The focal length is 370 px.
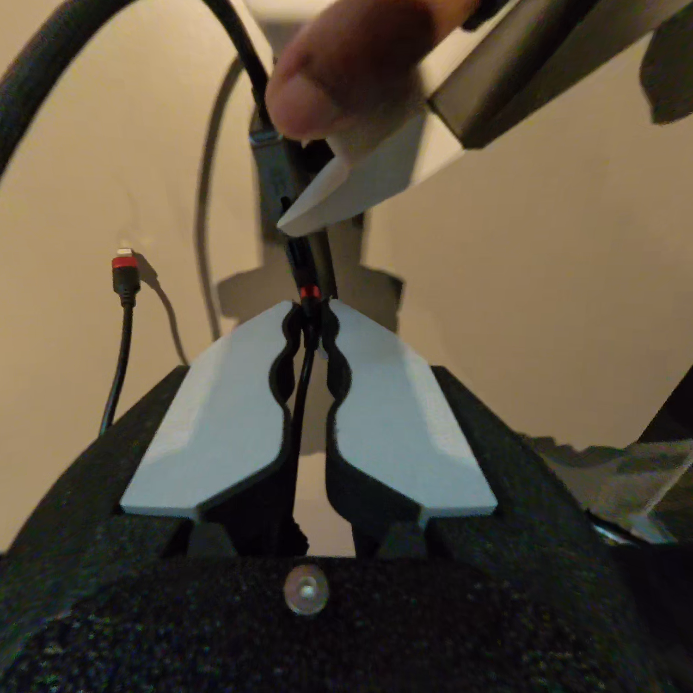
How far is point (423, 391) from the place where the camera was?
92mm

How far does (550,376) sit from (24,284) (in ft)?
1.052

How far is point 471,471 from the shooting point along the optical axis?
0.242 feet

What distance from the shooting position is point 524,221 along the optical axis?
0.197 meters

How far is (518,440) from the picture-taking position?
0.083m

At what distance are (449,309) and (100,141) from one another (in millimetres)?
191

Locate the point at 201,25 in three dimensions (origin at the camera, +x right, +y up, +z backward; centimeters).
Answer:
(-5.3, 11.7, -12.8)

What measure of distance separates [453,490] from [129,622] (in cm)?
5.3

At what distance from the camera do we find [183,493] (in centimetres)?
6.4

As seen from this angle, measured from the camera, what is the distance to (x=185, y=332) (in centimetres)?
20.4

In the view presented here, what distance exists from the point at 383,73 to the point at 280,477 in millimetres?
80

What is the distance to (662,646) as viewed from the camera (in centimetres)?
25.5

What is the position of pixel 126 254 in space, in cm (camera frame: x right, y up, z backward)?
(-10.7, 4.4, -16.9)

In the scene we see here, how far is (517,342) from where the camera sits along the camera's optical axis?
248mm

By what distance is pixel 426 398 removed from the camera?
0.295 ft

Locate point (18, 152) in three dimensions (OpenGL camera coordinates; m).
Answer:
(-0.136, 0.080, -0.140)
